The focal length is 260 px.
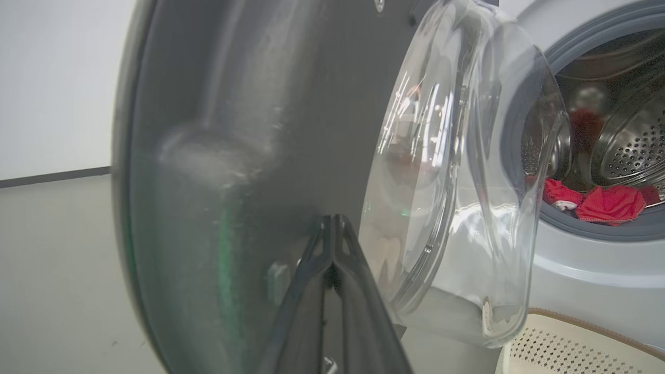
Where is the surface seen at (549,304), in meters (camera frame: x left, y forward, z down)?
(-0.399, 0.446, 0.225)

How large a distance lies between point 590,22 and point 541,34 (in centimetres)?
5.2

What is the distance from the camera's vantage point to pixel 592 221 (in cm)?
38.7

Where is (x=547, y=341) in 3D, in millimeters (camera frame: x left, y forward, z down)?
(-398, 445, 295)

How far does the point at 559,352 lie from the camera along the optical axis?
44.1cm

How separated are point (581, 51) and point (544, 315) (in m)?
0.43

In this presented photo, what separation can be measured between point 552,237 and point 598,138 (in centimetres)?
34.2

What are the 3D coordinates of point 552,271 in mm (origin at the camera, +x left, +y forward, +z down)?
(-380, 422, 156)

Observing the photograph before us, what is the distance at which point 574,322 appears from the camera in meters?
0.42

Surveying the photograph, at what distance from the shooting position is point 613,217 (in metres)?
0.38

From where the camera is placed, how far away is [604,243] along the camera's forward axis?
0.38 metres

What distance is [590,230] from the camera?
384 mm

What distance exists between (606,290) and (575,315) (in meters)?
0.08

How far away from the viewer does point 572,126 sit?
59.2cm

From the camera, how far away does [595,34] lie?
29.2 cm

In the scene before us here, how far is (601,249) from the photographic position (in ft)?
1.26

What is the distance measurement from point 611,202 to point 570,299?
0.594 ft

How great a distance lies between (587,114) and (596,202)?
0.30 m
